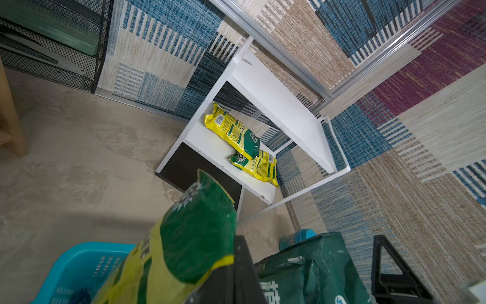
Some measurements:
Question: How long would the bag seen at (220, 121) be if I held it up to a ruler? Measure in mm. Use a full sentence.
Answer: A ruler laid along the bag seen at (220, 121) would read about 161 mm.

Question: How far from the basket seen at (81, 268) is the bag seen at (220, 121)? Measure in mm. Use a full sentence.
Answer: The real-world distance between the bag seen at (220, 121) and the basket seen at (81, 268) is approximately 352 mm.

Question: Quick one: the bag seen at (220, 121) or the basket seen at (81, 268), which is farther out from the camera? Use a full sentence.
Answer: Of the basket seen at (81, 268) and the bag seen at (220, 121), the one farther from the camera is the bag.

